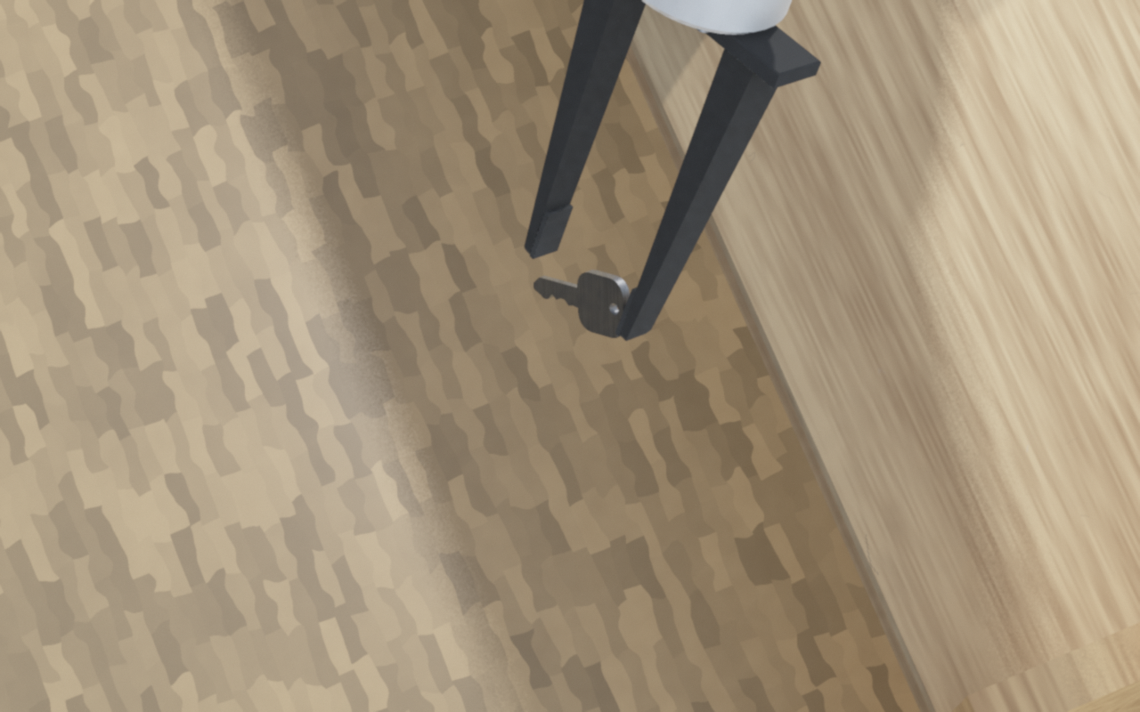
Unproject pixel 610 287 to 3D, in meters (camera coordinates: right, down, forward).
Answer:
(0.014, -0.023, 1.006)

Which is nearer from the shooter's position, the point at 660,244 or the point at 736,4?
the point at 736,4

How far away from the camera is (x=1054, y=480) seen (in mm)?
1311

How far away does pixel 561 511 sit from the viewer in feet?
6.637

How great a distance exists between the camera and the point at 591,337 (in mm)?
2052

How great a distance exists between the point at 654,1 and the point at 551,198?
0.367 ft

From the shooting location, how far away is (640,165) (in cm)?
208.1

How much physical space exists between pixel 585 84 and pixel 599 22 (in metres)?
0.023

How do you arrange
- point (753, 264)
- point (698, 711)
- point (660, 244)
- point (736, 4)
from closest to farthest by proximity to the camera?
point (736, 4)
point (660, 244)
point (753, 264)
point (698, 711)

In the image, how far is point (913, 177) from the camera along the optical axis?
1344 mm

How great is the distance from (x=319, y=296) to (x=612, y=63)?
1096 millimetres

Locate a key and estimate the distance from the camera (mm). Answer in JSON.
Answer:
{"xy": [590, 298], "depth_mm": 1014}

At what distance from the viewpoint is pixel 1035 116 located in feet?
4.433

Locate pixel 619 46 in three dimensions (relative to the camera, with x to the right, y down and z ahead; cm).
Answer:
(1.6, -10.1, 97.8)

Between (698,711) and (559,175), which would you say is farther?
(698,711)

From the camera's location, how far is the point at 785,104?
1353mm

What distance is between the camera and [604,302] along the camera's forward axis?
3.313 feet

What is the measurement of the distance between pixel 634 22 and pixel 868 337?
383mm
